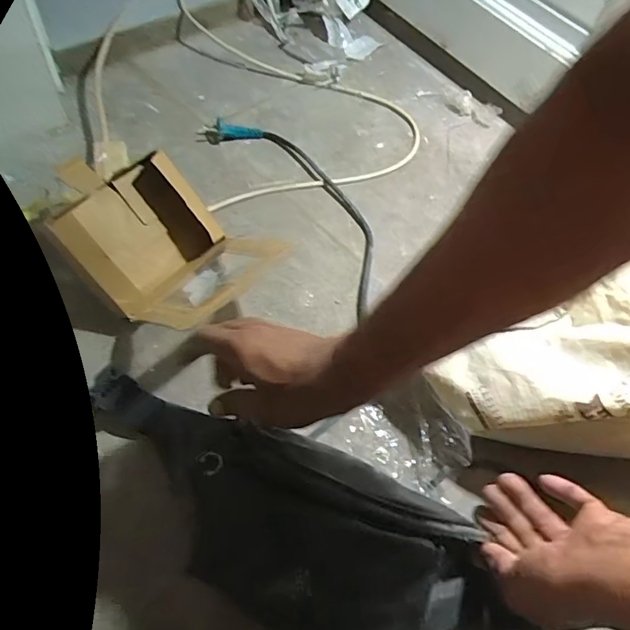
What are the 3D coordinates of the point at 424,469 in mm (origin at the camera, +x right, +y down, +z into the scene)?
(112, 159, 532)

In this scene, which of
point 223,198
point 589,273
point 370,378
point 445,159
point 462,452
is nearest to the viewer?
point 589,273

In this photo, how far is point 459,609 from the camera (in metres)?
0.423

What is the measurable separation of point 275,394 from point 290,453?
0.076 meters

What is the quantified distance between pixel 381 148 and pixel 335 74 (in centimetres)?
17.7

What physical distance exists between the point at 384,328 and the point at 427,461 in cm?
24.6

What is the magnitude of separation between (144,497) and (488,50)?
820 millimetres

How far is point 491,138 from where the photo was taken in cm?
83.5

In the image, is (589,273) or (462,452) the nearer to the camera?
(589,273)

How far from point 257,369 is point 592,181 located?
9.39 inches

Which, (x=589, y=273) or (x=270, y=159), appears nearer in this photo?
(x=589, y=273)

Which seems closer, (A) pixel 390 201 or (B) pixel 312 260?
(B) pixel 312 260

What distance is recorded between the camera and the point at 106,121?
78.1cm

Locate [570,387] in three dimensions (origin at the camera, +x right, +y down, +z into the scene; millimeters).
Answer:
(231, 66, 468)

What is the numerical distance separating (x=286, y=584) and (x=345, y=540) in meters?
0.055

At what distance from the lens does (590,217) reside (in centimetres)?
28.0

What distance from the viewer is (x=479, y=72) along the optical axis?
856mm

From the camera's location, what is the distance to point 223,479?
418 millimetres

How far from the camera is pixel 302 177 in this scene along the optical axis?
749mm

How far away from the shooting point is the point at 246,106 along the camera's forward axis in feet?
2.690

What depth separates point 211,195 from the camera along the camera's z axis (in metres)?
0.718

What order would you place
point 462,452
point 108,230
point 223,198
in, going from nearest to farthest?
1. point 462,452
2. point 108,230
3. point 223,198

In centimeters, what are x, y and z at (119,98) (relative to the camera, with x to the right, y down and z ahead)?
(-30.4, -33.6, 80.4)
